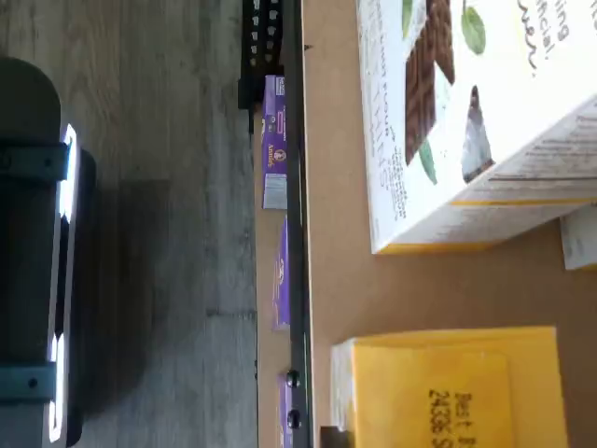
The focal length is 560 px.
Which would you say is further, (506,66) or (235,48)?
(235,48)

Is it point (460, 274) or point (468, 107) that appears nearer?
point (468, 107)

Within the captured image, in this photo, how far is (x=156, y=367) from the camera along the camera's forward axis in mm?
923

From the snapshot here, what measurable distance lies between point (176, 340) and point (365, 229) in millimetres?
737

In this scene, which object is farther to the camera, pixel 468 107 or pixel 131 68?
pixel 131 68

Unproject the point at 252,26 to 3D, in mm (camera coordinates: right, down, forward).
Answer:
(-75, -286, 780)

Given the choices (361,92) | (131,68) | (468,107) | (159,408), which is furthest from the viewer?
(131,68)

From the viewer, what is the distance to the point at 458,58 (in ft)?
0.498

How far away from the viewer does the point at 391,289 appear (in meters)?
0.258

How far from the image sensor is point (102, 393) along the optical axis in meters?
0.905

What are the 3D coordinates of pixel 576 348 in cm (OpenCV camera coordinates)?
(12.5, 5.3, 26.2)

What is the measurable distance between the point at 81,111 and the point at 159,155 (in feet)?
0.518

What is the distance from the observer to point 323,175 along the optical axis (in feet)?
0.874

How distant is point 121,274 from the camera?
0.948 metres

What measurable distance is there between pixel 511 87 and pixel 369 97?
132 mm

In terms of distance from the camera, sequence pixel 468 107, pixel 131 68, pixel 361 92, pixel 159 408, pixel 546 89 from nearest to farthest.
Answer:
pixel 546 89 < pixel 468 107 < pixel 361 92 < pixel 159 408 < pixel 131 68

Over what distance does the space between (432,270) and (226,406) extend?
28.98 inches

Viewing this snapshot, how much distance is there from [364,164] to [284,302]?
0.457 metres

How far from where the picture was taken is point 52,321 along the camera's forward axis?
0.615m

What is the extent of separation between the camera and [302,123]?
0.281 meters

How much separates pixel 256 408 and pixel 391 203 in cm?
77.5

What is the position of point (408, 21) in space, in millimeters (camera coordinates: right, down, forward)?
(35, -73, 193)

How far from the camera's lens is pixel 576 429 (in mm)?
254
